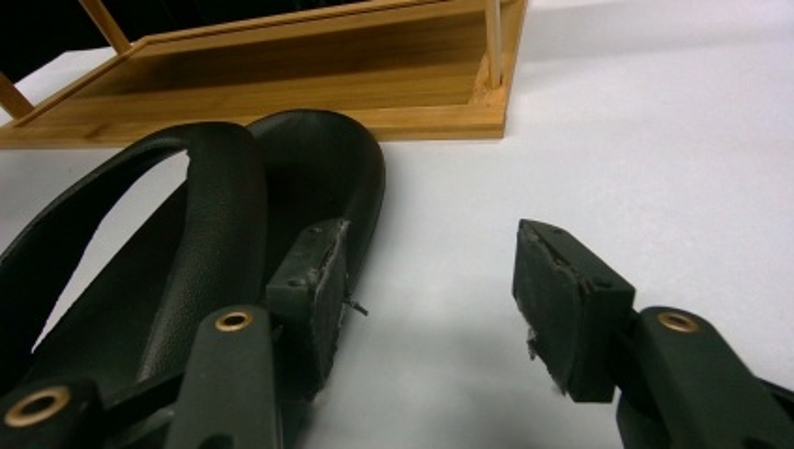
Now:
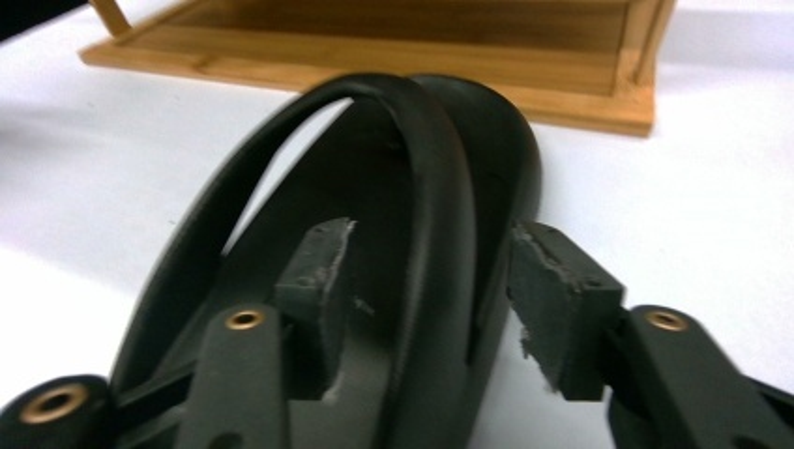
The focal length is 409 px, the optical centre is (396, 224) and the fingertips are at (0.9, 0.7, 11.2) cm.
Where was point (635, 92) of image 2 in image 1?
[489, 96]
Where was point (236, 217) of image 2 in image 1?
[62, 290]
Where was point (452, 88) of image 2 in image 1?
[309, 121]
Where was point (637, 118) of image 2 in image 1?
[489, 121]
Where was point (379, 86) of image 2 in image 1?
[187, 137]
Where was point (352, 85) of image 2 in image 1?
[161, 139]
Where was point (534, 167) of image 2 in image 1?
[374, 188]
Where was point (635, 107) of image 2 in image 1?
[488, 110]
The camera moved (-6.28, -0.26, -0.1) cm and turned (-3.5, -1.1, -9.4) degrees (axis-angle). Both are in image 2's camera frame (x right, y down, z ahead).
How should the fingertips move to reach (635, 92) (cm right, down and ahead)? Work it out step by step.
Same point in image 1: (489, 96)
Lens distortion: small
Corrected for the turn = (489, 96) rotated by (3.5, 1.1, 9.4) degrees = (522, 86)
Parallax in x = 522 - 635 = -113 px
Pixels from centre = 522 - 396 = 126 px
Depth = (focal length × move right - pixels from centre × move ahead) / parallax = (409 × (-6.28) - 126 × (-0.1)) / (-113) = (-2568.52 - (-12.6)) / (-113) = -2555.92 / (-113) = 22.6 cm
Right of the camera ≈ 13.3 cm
Down from the camera ≈ -7.4 cm
From the fingertips = (right, down, depth) - fingertips = (13.3, -7.4, 22.6) - (0.9, 0.7, 11.2) = (12.4, -8.1, 11.4) cm
If I closed now, would that point be between the fingertips? no
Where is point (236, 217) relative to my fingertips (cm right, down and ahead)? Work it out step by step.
Same point in image 1: (62, 290)
Lens distortion: small
Corrected for the turn = (62, 290) rotated by (3.5, 1.1, 9.4) degrees = (72, 210)
Parallax in x = 72 - 236 = -164 px
Pixels from centre = 72 - 396 = -324 px
Depth = (focal length × move right - pixels from centre × move ahead) / parallax = (409 × (-6.28) - (-324) × (-0.1)) / (-164) = (-2568.52 - 32.4) / (-164) = -2600.92 / (-164) = 15.9 cm
Right of the camera = (x - centre x) × depth / focal length = (236 - 396) × 15.9 / 409 = -6.2 cm
Down from the camera = (y - centre y) × depth / focal length = (217 - 224) × 15.9 / 409 = -0.3 cm
From the fingertips = (right, down, depth) - fingertips = (-6.2, -0.3, 15.9) - (0.9, 0.7, 11.2) = (-7.1, -1.0, 4.7) cm
If I closed now, would that point be between the fingertips? no
